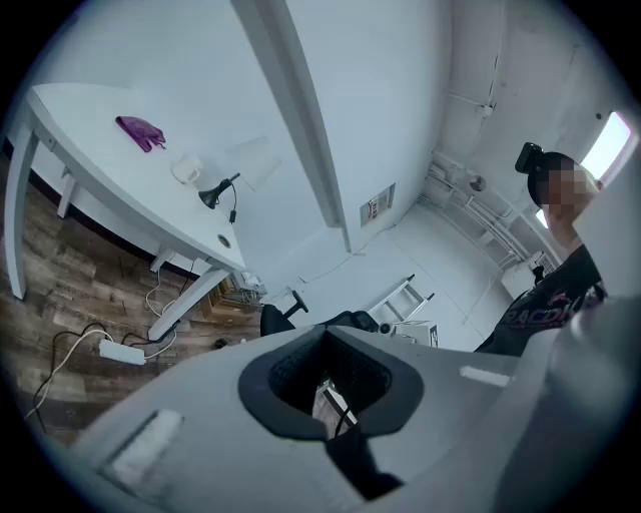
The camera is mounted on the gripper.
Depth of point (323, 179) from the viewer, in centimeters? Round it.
approximately 115 cm
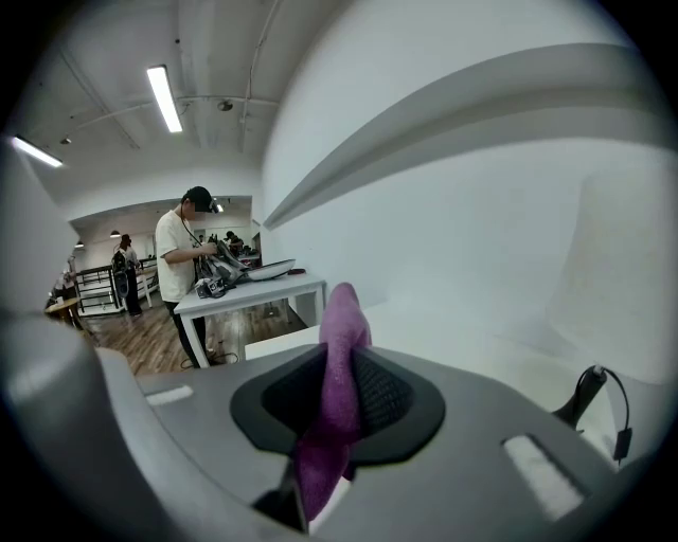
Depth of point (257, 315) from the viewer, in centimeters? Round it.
approximately 214 cm
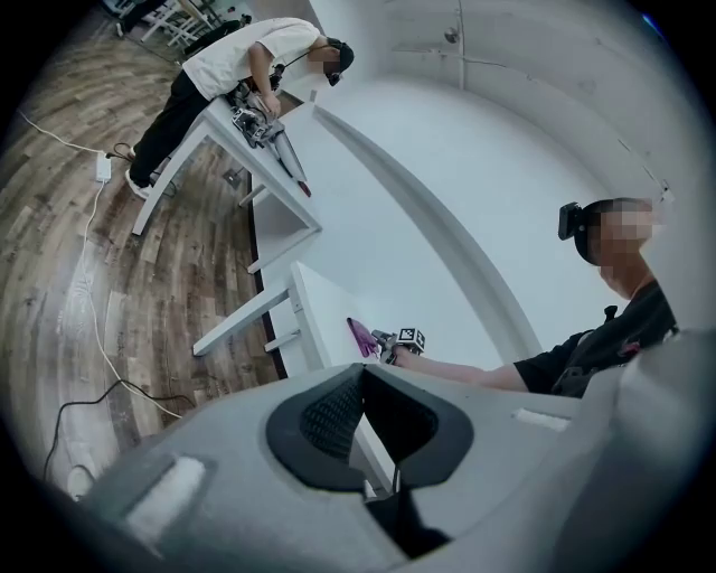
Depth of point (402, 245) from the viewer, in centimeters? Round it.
approximately 103 cm
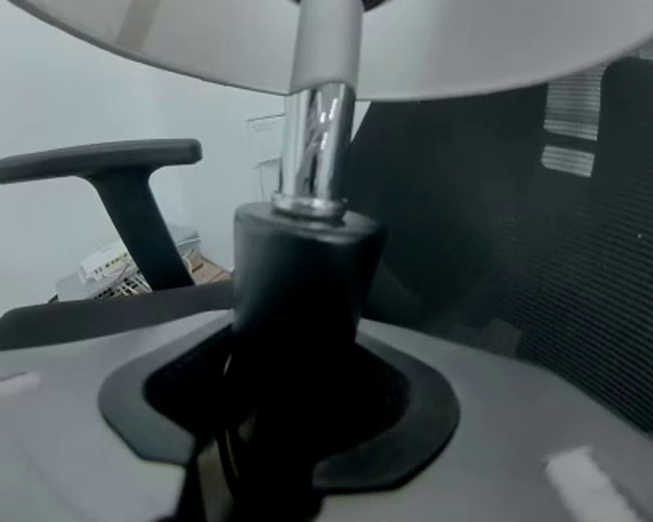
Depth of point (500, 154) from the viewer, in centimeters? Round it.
approximately 16 cm
